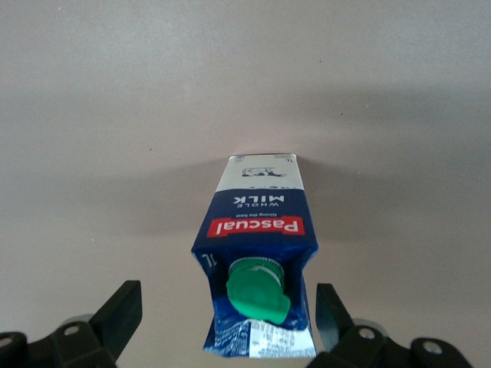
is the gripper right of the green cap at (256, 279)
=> no
